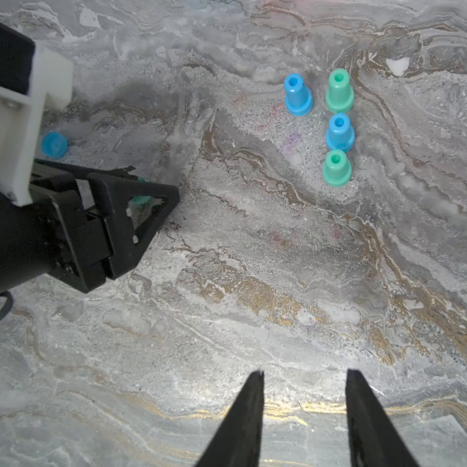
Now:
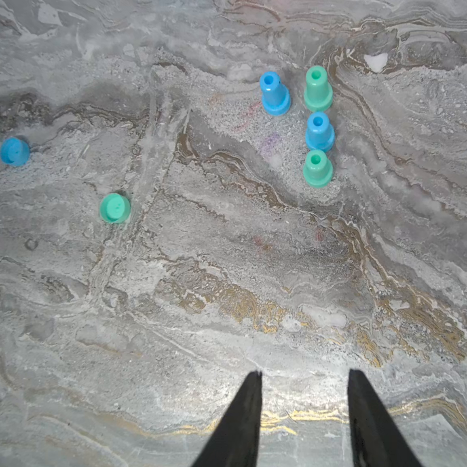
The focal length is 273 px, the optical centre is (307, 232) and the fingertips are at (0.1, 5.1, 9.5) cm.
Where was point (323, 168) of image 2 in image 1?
[342, 168]
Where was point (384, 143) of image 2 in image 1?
[403, 145]
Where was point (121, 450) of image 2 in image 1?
[141, 429]
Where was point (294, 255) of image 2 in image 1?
[311, 251]
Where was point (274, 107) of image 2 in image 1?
[296, 108]
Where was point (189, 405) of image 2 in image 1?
[205, 391]
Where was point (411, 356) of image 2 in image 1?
[423, 356]
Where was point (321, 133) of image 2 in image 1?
[342, 133]
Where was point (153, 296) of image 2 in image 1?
[175, 284]
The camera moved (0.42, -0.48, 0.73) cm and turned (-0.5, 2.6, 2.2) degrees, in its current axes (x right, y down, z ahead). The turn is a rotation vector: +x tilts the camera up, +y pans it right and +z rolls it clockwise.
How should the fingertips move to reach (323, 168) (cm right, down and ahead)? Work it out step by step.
Same point in image 1: (342, 168)
Lens distortion: small
Corrected for the turn = (342, 168) rotated by (0.5, -2.6, -2.2) degrees = (327, 165)
Parallax in x = 327 − 323 = 4 px, too small to triangulate
Depth by eye ≈ 21.4 cm
Right of the camera ≈ 1.2 cm
Down from the camera ≈ -4.7 cm
From the fingertips = (right, down, depth) − fingertips = (1.2, -4.7, 21.4) − (0.1, 5.1, 9.5) = (1.1, -9.8, 11.9) cm
If I closed now, would that point be between the fingertips? no
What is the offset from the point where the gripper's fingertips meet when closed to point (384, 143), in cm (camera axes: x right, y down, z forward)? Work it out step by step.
Same point in image 1: (403, 145)
Lens distortion: small
Corrected for the turn = (403, 145) rotated by (0.5, -2.6, -2.2) degrees = (386, 140)
Parallax in y = 140 − 143 = -3 px, too small to triangulate
Depth by eye ≈ 24.3 cm
Right of the camera ≈ 6.8 cm
Down from the camera ≈ -7.4 cm
From the fingertips = (right, down, depth) − fingertips = (6.8, -7.4, 24.3) − (0.1, 5.1, 9.5) = (6.7, -12.5, 14.8) cm
If I closed now, would that point be between the fingertips? no
